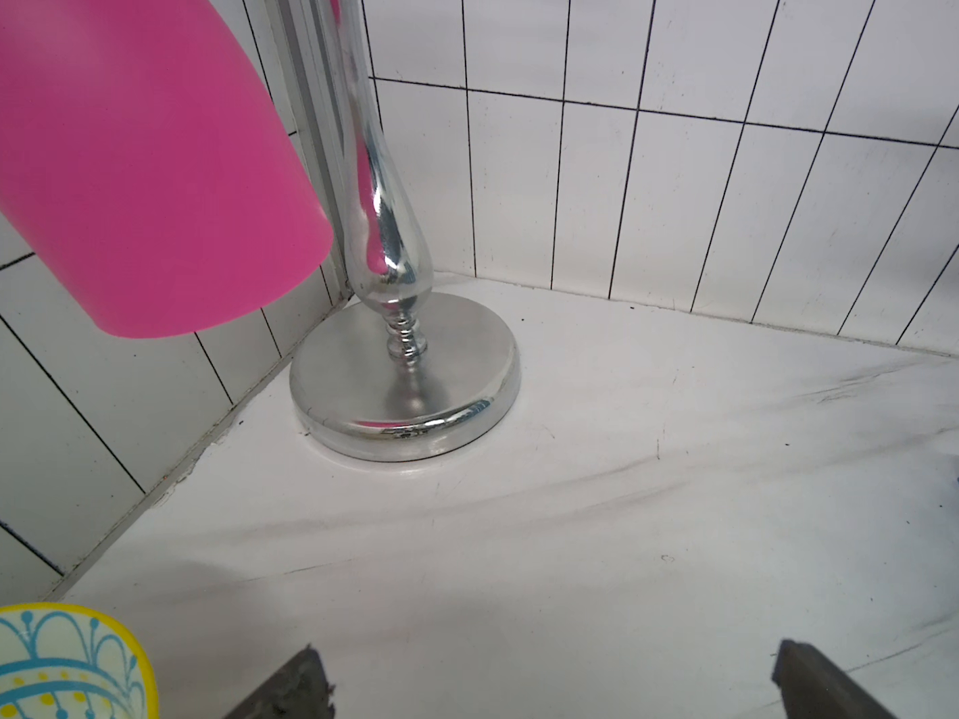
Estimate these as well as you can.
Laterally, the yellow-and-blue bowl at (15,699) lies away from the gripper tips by 0.18 meters left.
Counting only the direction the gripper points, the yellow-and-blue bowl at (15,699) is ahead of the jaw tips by 0.03 meters.
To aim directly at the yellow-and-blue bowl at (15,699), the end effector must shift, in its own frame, down.
